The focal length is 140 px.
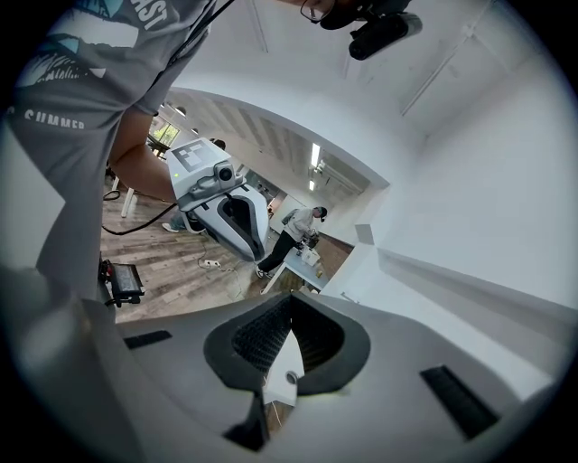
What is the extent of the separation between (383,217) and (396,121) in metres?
1.199

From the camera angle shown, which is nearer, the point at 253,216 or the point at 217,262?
the point at 253,216

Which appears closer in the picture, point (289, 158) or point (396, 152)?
point (396, 152)

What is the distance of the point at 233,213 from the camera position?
0.194 meters

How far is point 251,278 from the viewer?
218.9cm

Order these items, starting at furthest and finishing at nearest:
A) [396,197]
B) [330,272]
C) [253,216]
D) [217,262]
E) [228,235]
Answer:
[330,272] → [217,262] → [396,197] → [253,216] → [228,235]

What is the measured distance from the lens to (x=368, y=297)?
3.261 feet

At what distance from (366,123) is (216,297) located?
2577mm

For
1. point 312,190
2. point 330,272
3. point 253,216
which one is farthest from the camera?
point 312,190

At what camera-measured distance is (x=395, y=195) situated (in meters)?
1.121

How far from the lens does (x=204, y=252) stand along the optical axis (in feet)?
6.339

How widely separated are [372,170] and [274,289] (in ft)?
7.639

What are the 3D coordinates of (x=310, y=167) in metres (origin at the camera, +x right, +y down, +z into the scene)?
(0.573, -1.823, 3.891)

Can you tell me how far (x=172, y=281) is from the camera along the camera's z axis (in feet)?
3.645

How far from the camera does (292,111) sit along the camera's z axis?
1.253 meters

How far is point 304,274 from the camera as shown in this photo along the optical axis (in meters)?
1.724

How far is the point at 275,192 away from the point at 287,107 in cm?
399.9

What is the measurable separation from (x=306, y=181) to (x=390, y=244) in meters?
4.651

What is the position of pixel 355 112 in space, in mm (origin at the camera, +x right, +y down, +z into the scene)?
(720, -1300, 1178)

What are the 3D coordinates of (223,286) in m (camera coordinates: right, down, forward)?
(-0.885, 0.756, 1.607)

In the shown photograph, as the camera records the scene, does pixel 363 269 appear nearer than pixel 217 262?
Yes

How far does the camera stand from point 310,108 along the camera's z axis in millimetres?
1231

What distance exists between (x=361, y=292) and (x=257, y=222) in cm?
129.7
